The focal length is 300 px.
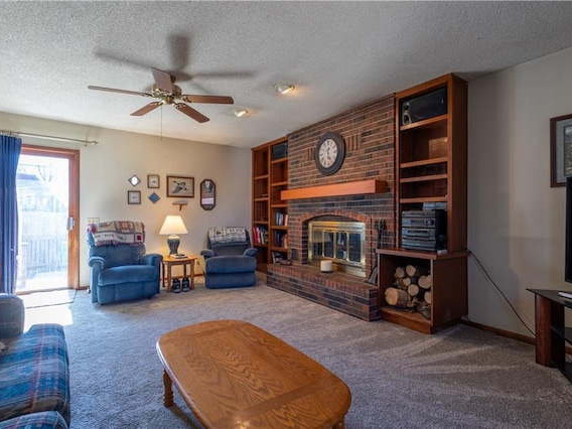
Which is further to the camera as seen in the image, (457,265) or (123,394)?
(457,265)

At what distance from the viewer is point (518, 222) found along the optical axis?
8.73 feet

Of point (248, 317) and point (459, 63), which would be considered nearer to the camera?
point (459, 63)

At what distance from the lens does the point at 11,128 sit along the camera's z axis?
151 inches

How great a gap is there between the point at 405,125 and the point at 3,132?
4898 millimetres

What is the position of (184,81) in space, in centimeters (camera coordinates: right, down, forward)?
(-99, -130, 289)

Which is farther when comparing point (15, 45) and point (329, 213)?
point (329, 213)

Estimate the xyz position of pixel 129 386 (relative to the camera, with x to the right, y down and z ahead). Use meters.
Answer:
(-1.00, 1.09, 1.89)

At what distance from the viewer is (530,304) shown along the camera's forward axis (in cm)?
258

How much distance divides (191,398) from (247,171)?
199 inches

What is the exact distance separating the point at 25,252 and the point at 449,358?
5.13m

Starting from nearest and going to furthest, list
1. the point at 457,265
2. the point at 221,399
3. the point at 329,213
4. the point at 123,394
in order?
the point at 221,399, the point at 123,394, the point at 457,265, the point at 329,213

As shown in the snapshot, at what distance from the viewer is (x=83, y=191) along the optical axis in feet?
14.3

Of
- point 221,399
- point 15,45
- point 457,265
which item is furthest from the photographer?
point 457,265

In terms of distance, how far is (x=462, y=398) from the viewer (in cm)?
176

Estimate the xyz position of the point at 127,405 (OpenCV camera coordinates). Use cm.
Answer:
(-91, 109, 170)

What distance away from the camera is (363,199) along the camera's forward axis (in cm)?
367

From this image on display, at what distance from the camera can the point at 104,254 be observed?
405 centimetres

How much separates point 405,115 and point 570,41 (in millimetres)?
1305

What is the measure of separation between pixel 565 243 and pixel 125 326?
3.83 m

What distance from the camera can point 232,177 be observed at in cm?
576

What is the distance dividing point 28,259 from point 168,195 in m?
2.06

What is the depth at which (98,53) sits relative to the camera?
94.3 inches
